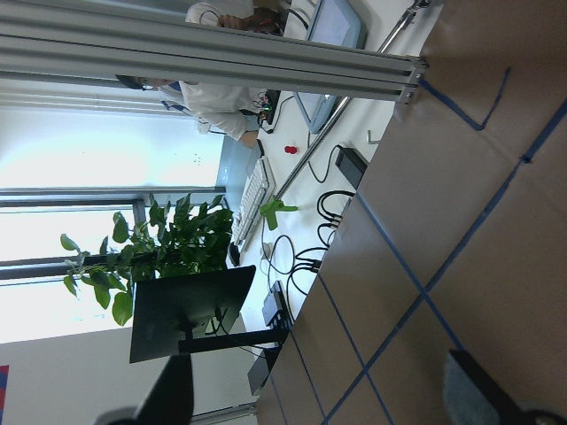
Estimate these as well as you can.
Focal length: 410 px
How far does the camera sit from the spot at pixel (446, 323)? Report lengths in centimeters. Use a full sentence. The distance from the camera to the spot at pixel (446, 323) is 58.9 centimeters.
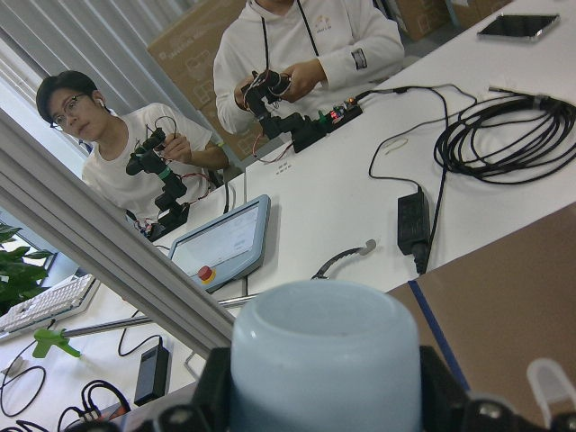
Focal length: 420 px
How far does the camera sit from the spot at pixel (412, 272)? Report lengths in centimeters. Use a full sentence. The distance from the camera to the spot at pixel (412, 272) is 62.8 centimeters.
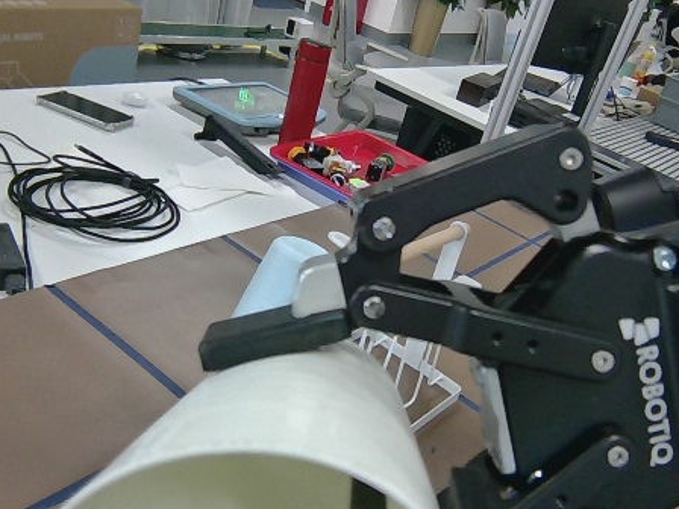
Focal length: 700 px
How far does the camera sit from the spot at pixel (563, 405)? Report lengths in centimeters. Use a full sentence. The distance from the camera to the spot at pixel (563, 405) is 17.3 centimeters.
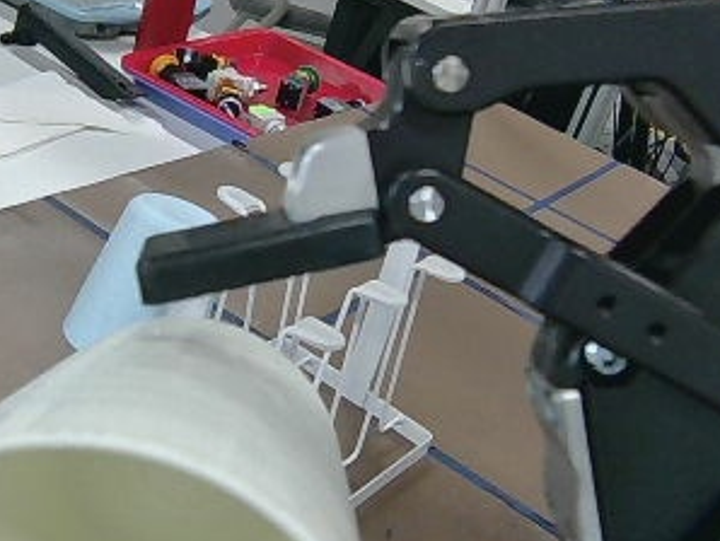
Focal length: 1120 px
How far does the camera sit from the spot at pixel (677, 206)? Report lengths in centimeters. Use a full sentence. The distance from the camera to the spot at pixel (677, 206) is 19.2 centimeters.
